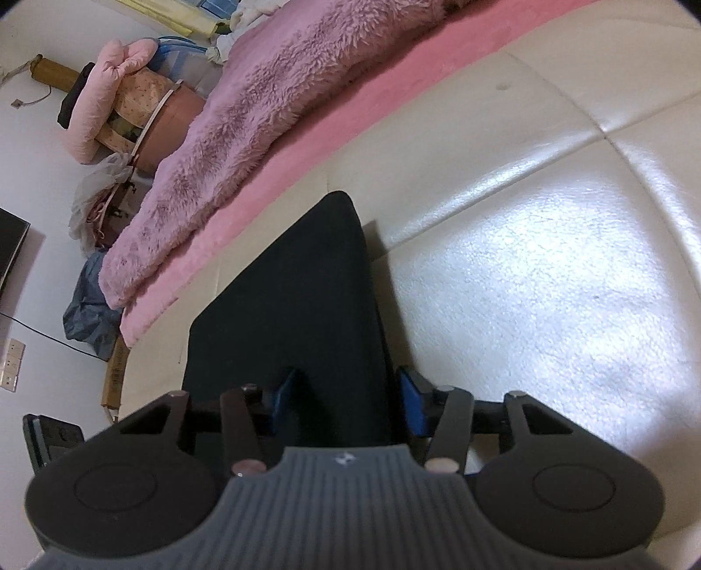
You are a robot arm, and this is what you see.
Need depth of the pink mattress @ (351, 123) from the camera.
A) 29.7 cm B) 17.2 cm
A) 29.7 cm
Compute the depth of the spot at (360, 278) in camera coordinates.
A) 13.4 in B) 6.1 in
B) 6.1 in
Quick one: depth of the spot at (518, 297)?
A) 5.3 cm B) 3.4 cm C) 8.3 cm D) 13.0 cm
D) 13.0 cm
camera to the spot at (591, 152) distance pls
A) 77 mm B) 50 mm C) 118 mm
C) 118 mm
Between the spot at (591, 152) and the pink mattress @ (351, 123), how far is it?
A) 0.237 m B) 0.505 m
A) 0.237 m
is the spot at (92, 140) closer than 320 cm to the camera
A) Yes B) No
A) Yes
